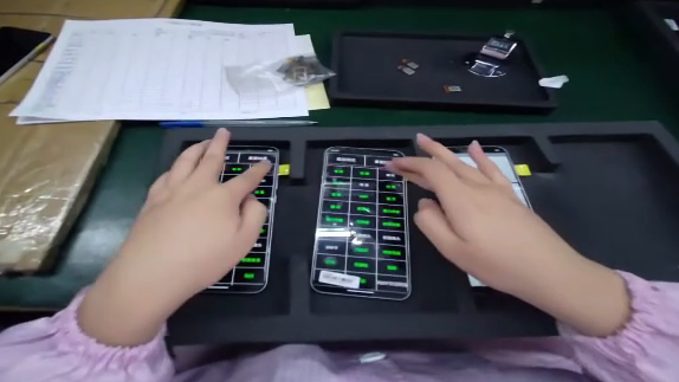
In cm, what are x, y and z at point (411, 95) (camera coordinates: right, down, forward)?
(8.1, -14.2, 40.9)

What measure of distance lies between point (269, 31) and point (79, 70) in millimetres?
239

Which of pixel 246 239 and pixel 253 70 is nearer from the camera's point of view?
pixel 246 239

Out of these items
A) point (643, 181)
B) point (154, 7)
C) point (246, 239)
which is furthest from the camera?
point (154, 7)

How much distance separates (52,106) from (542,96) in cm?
53.1

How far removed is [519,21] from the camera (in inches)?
19.17

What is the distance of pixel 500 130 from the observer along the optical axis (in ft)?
1.254

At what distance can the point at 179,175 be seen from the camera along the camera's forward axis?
0.865ft

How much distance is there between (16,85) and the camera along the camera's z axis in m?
0.362

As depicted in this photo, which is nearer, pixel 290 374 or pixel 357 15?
pixel 290 374

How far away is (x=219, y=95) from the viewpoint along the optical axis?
0.393m

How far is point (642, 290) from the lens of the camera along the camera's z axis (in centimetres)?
25.2

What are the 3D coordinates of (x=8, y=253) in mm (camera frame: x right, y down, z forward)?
(-268, 65, 306)

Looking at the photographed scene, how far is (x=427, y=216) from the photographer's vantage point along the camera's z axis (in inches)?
10.66

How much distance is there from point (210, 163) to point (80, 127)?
191mm

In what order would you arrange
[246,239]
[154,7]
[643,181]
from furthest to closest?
[154,7]
[643,181]
[246,239]

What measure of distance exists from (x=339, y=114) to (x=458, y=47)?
0.207 meters

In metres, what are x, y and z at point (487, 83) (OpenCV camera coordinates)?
(0.170, -0.162, 0.421)

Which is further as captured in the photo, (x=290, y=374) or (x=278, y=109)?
(x=278, y=109)

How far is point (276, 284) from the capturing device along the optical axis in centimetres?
31.0

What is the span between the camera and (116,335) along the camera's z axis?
0.215 meters

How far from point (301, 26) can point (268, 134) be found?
0.254 meters

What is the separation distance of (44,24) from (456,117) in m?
0.533
